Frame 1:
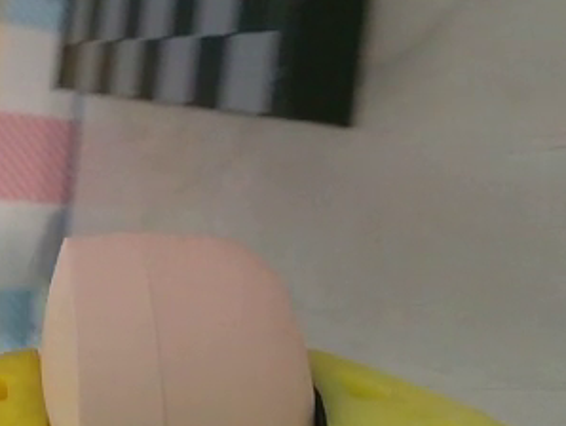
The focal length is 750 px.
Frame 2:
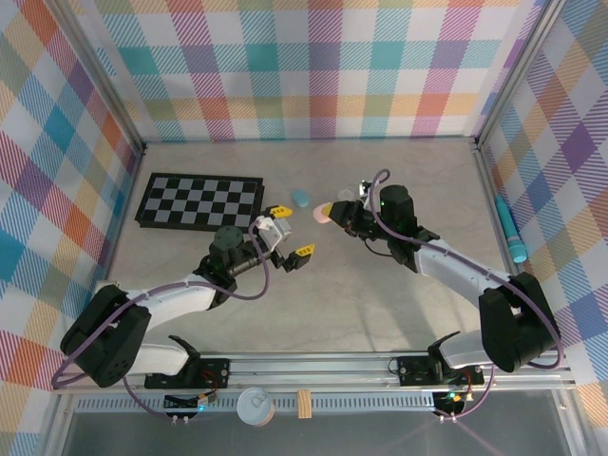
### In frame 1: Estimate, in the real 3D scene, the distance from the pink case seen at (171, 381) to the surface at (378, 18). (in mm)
309

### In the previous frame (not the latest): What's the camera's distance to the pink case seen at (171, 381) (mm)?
71

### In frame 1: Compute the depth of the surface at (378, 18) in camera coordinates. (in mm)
355

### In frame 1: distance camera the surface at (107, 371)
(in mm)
69

